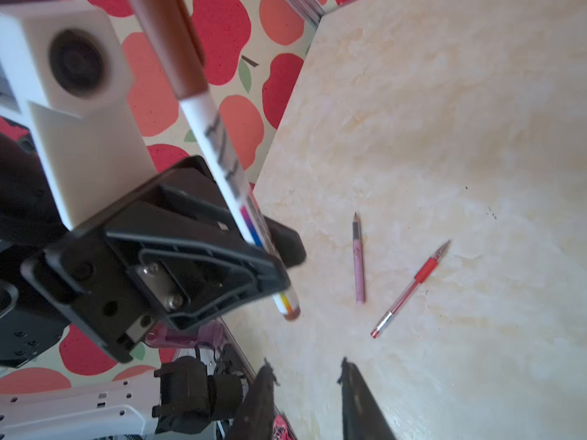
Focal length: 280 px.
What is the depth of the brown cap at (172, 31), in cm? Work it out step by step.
Physical size ~ 1.2 cm
Endpoints: (150, 43), (191, 23)
Size in the image = sqrt((191 - 150)**2 + (43 - 23)**2) = 46 px
Distance = focal length * physical size / size in the image = 280 * 1.2 / 46 = 7.3 cm
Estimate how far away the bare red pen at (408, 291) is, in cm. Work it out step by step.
Physical size ~ 13.9 cm
Endpoints: (372, 337), (450, 240)
Size in the image = sqrt((450 - 372)**2 + (337 - 240)**2) = 124 px
Distance = focal length * physical size / size in the image = 280 * 13.9 / 124 = 31.4 cm
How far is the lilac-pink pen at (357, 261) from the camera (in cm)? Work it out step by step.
Physical size ~ 12.3 cm
Endpoints: (355, 212), (360, 303)
Size in the image = sqrt((360 - 355)**2 + (303 - 212)**2) = 91 px
Distance = focal length * physical size / size in the image = 280 * 12.3 / 91 = 37.8 cm
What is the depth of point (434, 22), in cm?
41.6
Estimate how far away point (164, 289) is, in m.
0.14
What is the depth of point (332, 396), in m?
0.36
